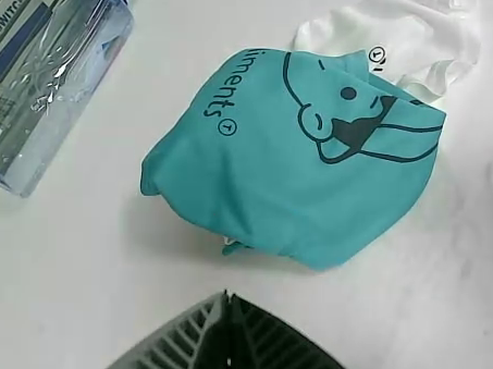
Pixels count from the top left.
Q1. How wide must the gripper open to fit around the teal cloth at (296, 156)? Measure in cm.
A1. About 16.1 cm across.

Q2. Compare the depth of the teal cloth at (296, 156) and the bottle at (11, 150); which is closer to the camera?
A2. That's the teal cloth.

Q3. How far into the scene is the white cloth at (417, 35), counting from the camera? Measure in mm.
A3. 357 mm or so.

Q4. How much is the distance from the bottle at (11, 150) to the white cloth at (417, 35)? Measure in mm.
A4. 348 mm or so.

